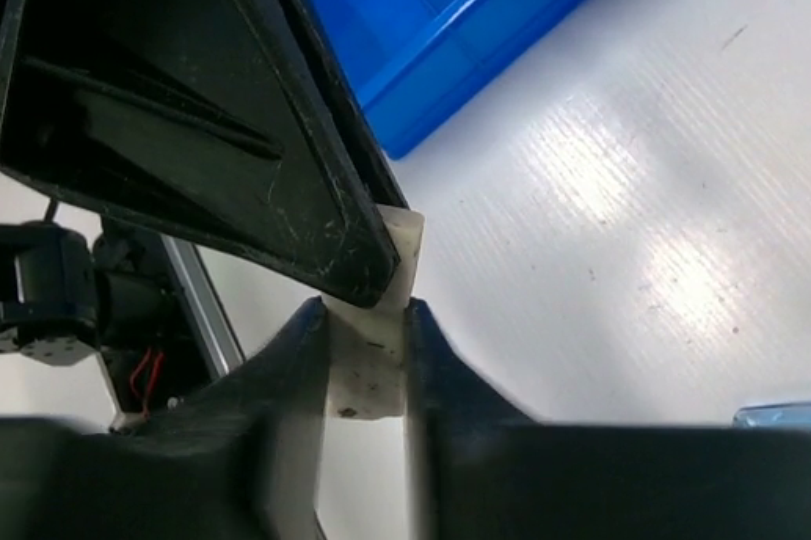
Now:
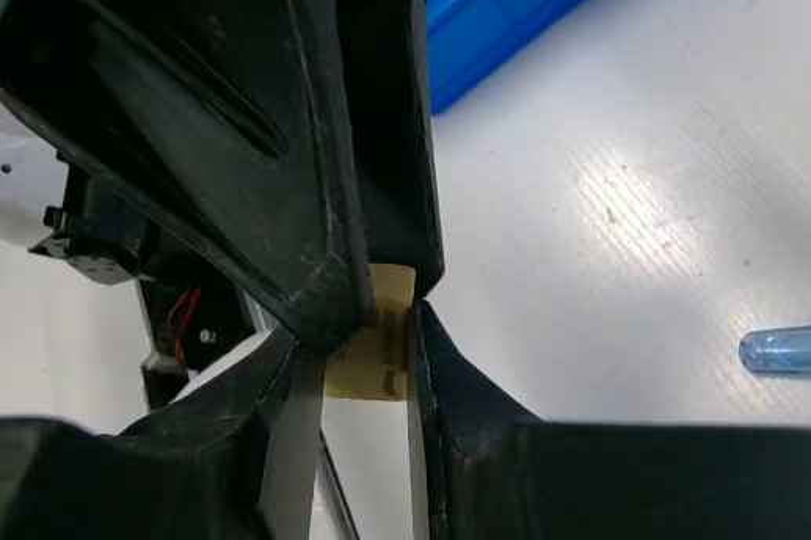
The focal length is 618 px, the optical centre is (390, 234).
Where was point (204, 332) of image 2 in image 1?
[172, 399]
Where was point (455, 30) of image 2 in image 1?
[416, 79]
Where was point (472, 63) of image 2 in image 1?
[435, 105]
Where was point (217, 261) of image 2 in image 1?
moved
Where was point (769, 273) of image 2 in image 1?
[758, 342]
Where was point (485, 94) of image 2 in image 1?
[450, 135]
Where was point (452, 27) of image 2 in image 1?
[413, 77]
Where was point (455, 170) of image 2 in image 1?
[424, 219]
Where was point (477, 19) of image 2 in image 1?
[439, 66]
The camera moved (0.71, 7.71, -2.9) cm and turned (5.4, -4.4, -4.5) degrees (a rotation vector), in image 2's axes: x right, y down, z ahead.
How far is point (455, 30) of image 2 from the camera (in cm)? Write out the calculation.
In image 1: (416, 79)
Lens distortion: small
With the camera's turn undone = (416, 79) rotated by (-5.4, 4.4, 4.5) degrees = (473, 143)
Parallax in y = 143 - 30 = 113 px
Pixels from centre = 143 - 234 = -91 px
Depth = (focal length * move down - pixels from centre * move ahead) / parallax = (618 * 7.71 - (-91) * (-2.9)) / 113 = (4764.78 - 263.9) / 113 = 4500.88 / 113 = 39.8 cm
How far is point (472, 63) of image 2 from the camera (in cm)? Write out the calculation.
In image 1: (435, 105)
Lens distortion: small
With the camera's turn undone = (435, 105) rotated by (-5.4, 4.4, 4.5) degrees = (490, 170)
Parallax in y = 170 - 63 = 107 px
Pixels from centre = 170 - 234 = -64 px
Depth = (focal length * move down - pixels from centre * move ahead) / parallax = (618 * 7.71 - (-64) * (-2.9)) / 107 = (4764.78 - 185.6) / 107 = 4579.18 / 107 = 42.8 cm
